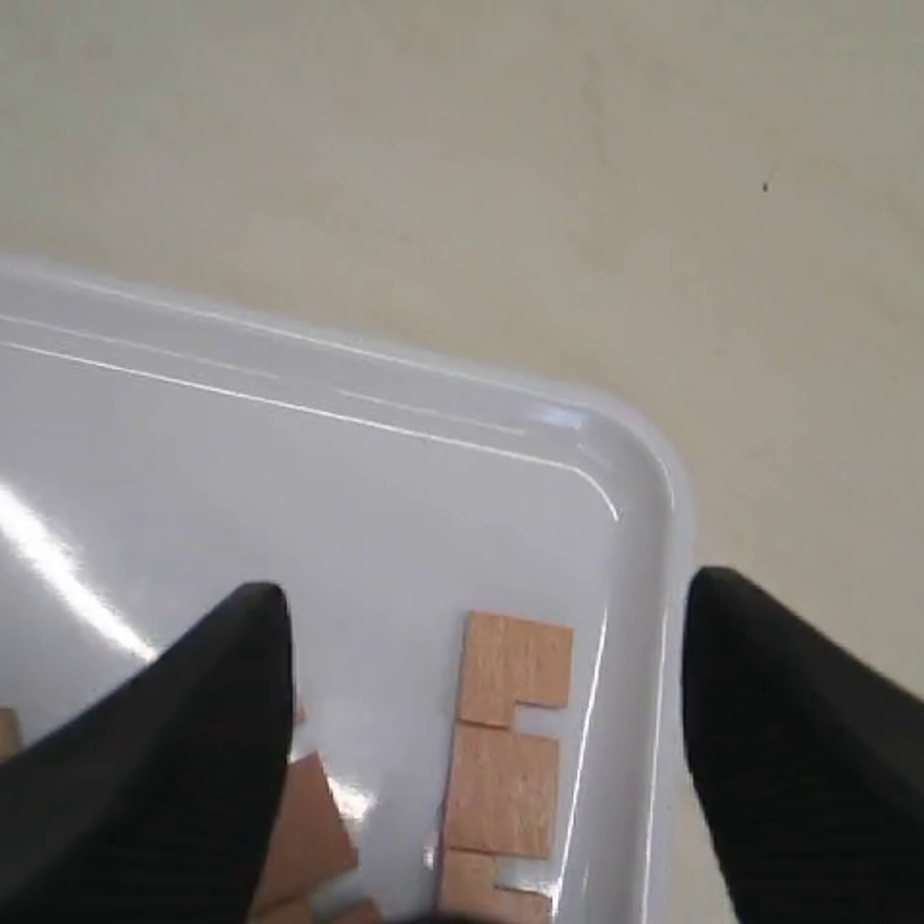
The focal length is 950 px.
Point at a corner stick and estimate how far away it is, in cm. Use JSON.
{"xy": [503, 761], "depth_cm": 21.9}
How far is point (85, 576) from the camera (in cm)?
21.7
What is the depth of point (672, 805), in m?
0.222
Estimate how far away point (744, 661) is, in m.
0.093
